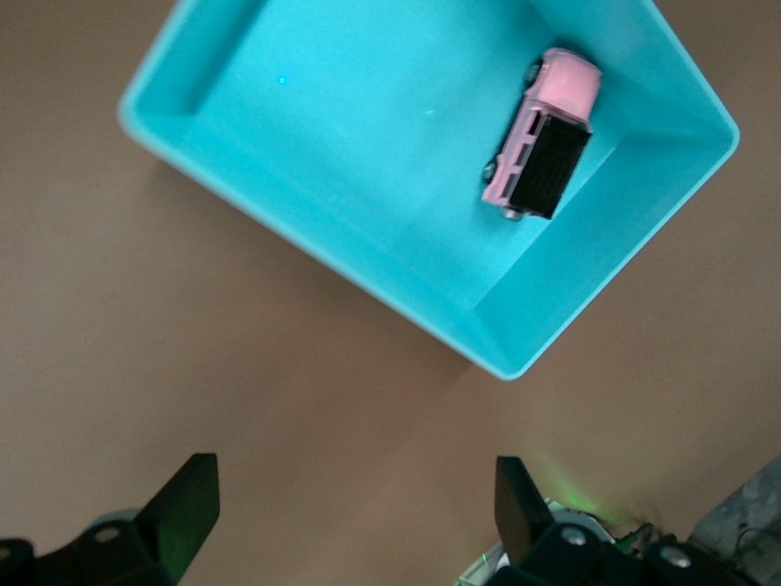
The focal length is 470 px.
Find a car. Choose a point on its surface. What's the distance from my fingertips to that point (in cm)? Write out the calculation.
Where the fingertips would meet: pixel (362, 467), depth ≈ 16.4 cm
Car: pixel (527, 176), depth ≈ 35.8 cm
Ahead = object depth - fingertip depth = 35.8 - 16.4 = 19.4 cm
Right of the fingertips ≈ 11.3 cm
Down from the fingertips ≈ -15.0 cm
Total distance = √(ahead² + right² + down²) = √(19.4² + 11.3² + (-15.0)²) = 27.0 cm
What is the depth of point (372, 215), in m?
0.397
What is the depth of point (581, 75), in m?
0.351
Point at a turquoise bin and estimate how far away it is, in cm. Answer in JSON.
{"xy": [345, 121], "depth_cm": 36.0}
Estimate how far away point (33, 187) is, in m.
0.335
